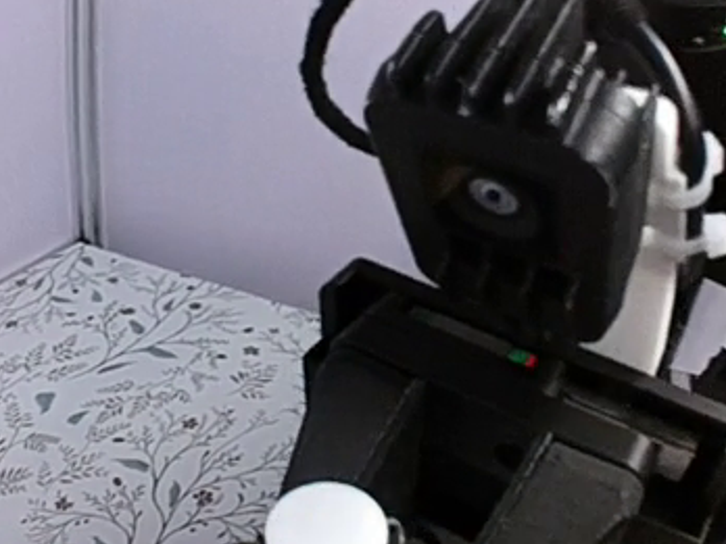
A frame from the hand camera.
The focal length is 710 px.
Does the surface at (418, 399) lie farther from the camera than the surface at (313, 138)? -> no
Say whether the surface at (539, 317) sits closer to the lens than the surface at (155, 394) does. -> yes
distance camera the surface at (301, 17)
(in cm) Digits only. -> 71
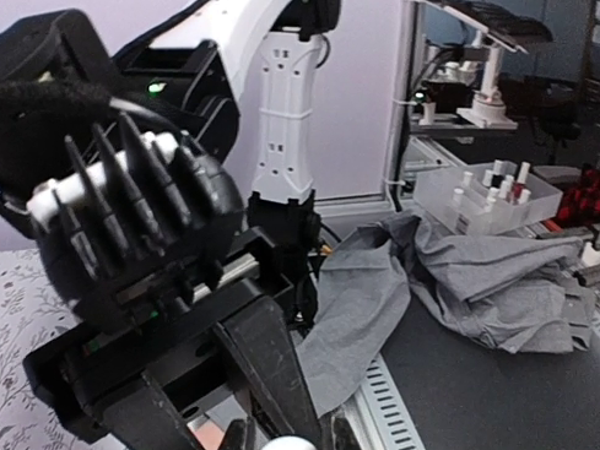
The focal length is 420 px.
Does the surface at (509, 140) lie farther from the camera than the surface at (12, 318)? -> yes
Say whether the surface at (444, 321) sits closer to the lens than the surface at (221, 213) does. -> no
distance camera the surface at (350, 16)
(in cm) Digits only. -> 62
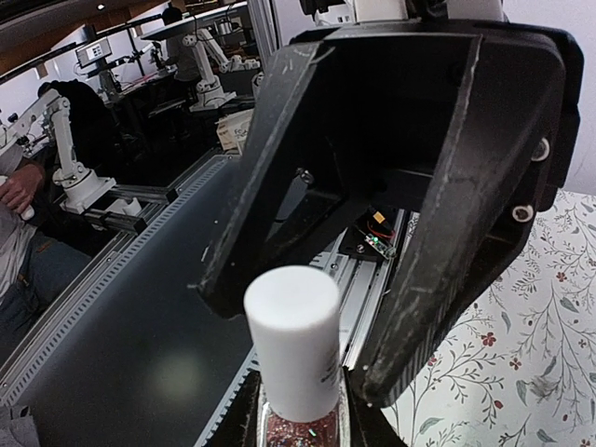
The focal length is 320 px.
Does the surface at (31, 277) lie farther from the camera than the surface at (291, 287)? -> yes
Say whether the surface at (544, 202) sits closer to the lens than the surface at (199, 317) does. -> yes
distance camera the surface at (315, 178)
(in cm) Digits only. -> 11
